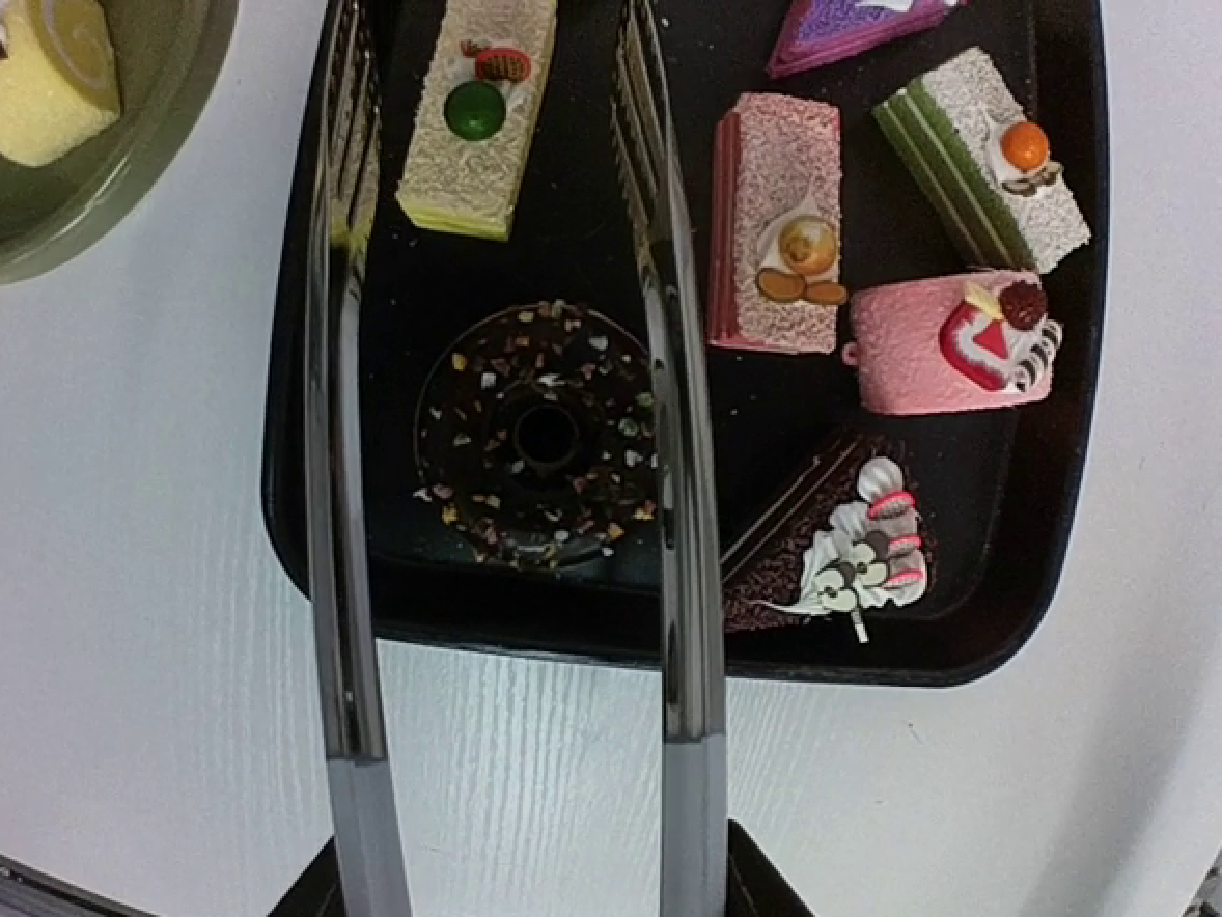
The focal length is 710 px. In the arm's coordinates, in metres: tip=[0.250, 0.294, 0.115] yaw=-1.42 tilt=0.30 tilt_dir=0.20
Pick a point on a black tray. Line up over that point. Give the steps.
Black tray: at (1057, 519)
Where the gripper would land: (545, 634)
Gap right in the picture ~ 0.161 m
Gap up in the picture ~ 0.027 m
Picture right, in the arm's axes = (cos(yaw), sin(yaw)) = (cos(-1.42), sin(-1.42)) = (0.150, -0.989)
Picture up, in the arm's axes = (-sin(yaw), cos(yaw)) = (0.989, 0.150)
Move = gap right * picture right + gap up * picture up = 0.161 * (0.150, -0.989) + 0.027 * (0.989, 0.150) = (0.051, -0.155) m
Goal = tip + move = (0.250, 0.294) + (0.051, -0.155) = (0.301, 0.139) m
Distance to move = sqrt(0.051**2 + (-0.155)**2) = 0.163 m
Already lined up (within 0.02 m)? 0.163 >= 0.02, so no
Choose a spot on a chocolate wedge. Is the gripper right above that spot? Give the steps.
Chocolate wedge: at (828, 561)
Where the gripper would land: (545, 634)
Gap right in the picture ~ 0.073 m
Gap up in the picture ~ 0.021 m
Picture right, in the arm's axes = (cos(yaw), sin(yaw)) = (cos(-1.42), sin(-1.42)) = (0.150, -0.989)
Picture up, in the arm's axes = (-sin(yaw), cos(yaw)) = (0.989, 0.150)
Move = gap right * picture right + gap up * picture up = 0.073 * (0.150, -0.989) + 0.021 * (0.989, 0.150) = (0.032, -0.069) m
Goal = tip + move = (0.250, 0.294) + (0.032, -0.069) = (0.282, 0.225) m
Distance to move = sqrt(0.032**2 + (-0.069)**2) = 0.076 m
Lined up (within 0.02 m)? 0.076 >= 0.02, so no
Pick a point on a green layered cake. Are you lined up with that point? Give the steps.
Green layered cake: at (980, 156)
Where the gripper would land: (545, 634)
Gap right in the picture ~ 0.121 m
Gap up in the picture ~ 0.130 m
Picture right, in the arm's axes = (cos(yaw), sin(yaw)) = (cos(-1.42), sin(-1.42)) = (0.150, -0.989)
Picture up, in the arm's axes = (-sin(yaw), cos(yaw)) = (0.989, 0.150)
Move = gap right * picture right + gap up * picture up = 0.121 * (0.150, -0.989) + 0.130 * (0.989, 0.150) = (0.147, -0.100) m
Goal = tip + move = (0.250, 0.294) + (0.147, -0.100) = (0.397, 0.194) m
Distance to move = sqrt(0.147**2 + (-0.100)**2) = 0.178 m
Lined up (within 0.02 m)? 0.178 >= 0.02, so no
